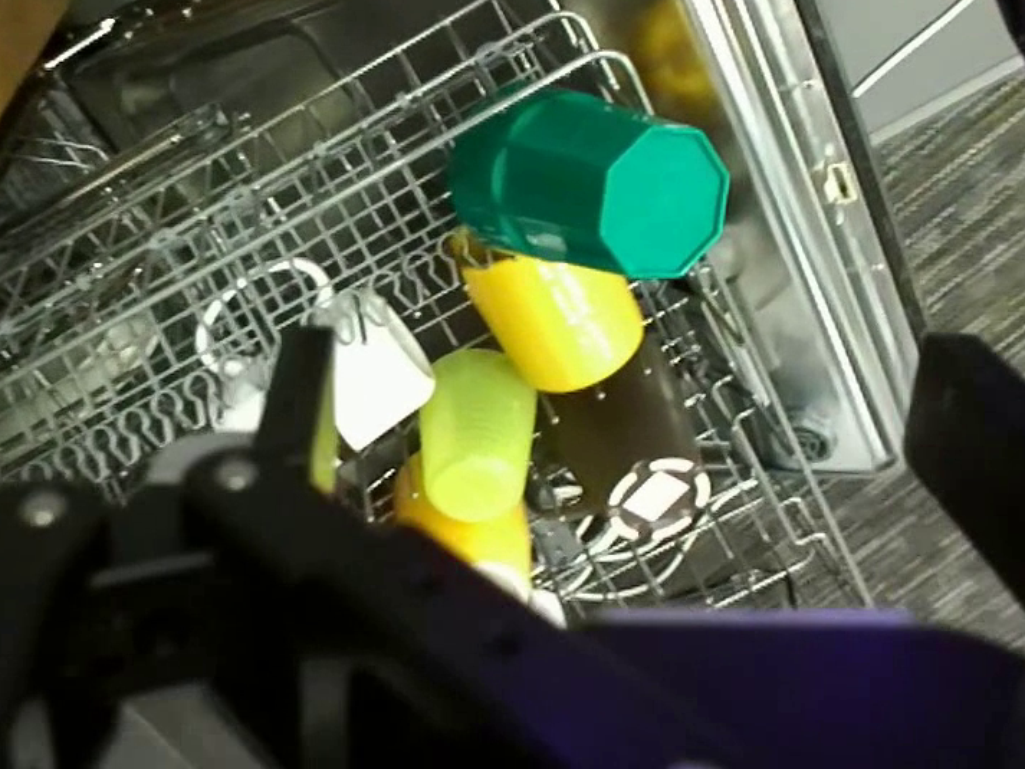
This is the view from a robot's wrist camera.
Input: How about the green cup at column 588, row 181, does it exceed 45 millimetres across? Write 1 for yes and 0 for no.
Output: 1
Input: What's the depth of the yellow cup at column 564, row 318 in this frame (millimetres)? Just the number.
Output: 592
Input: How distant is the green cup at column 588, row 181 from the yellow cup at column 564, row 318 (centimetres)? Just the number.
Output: 17.0
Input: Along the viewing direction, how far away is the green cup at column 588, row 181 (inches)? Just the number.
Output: 17.2
